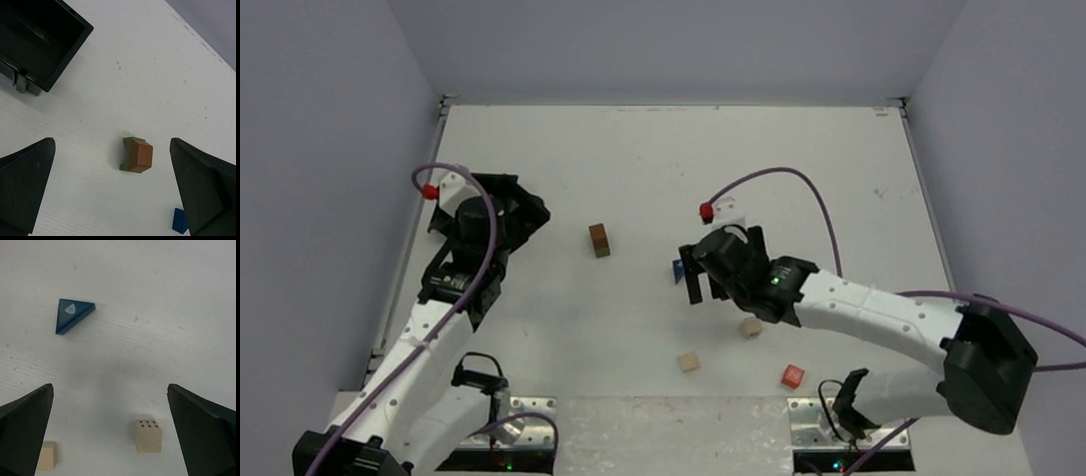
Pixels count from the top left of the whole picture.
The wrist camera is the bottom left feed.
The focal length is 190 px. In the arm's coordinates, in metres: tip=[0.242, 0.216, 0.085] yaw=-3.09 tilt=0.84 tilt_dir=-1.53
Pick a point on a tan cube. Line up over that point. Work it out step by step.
Tan cube: at (48, 456)
Spot straight below the gripper: (112, 372)
Offset right in the picture ~ -0.081 m
Offset up in the picture ~ -0.105 m
Picture right, in the arm's axes = (cos(yaw), sin(yaw)) = (cos(-3.09), sin(-3.09)) = (-0.999, -0.052)
Picture up, in the arm's axes = (-sin(yaw), cos(yaw)) = (0.052, -0.999)
Move = offset right * picture right + offset up * picture up = -0.081 * (-0.999, -0.052) + (-0.105) * (0.052, -0.999) = (0.075, 0.109) m
New position = tip + move = (0.242, 0.216) + (0.075, 0.109) = (0.317, 0.325) m
Distance to move = sqrt(0.075**2 + 0.109**2) = 0.132 m
Lined up already (within 0.02 m)? 0.132 >= 0.02, so no
